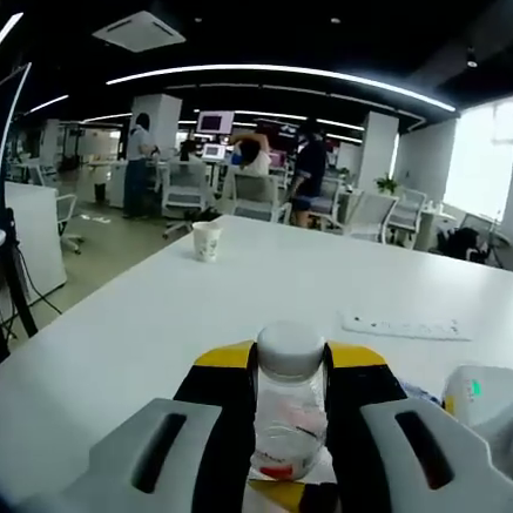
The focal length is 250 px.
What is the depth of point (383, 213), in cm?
205.8
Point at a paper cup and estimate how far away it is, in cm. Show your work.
Position in the image: (207, 231)
Opposite edges: (207, 222), (207, 261)
Span in pixels = 261 - 222 = 39 px
Actual span: about 9.1 cm
Distance = focal length * actual span / span in pixels = 250 * 9.1 / 39 = 58.3 cm
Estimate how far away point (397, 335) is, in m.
0.391
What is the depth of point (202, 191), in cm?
257.1
